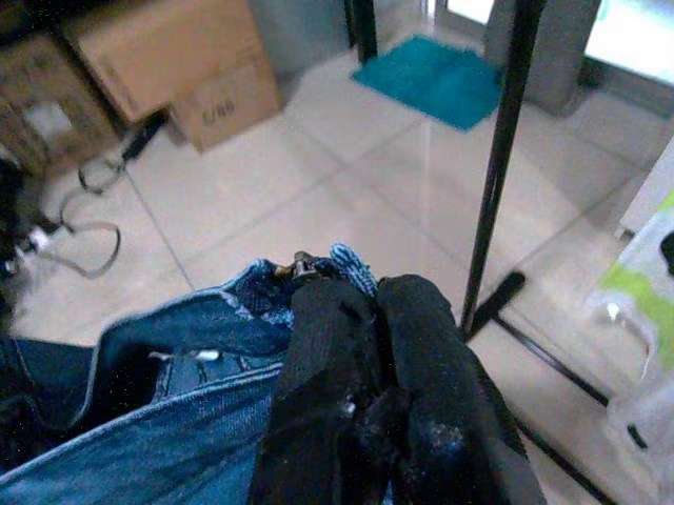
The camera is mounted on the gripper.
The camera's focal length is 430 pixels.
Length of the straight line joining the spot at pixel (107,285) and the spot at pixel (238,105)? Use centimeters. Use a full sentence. The spot at pixel (238,105) lies at a distance from the spot at pixel (107,285) of about 73.0 centimeters.
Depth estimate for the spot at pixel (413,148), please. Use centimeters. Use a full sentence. From the viewpoint of this photo, the spot at pixel (413,148) is 129.7 centimeters away.
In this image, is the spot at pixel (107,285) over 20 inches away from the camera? yep
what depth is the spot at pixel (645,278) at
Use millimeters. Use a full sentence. From the lens, the spot at pixel (645,278) is about 535 millimeters away.
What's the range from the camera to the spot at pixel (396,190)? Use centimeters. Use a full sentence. Relative to the camera, the spot at pixel (396,190) sits at a depth of 120.7 centimeters.
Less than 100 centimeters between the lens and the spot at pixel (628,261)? yep
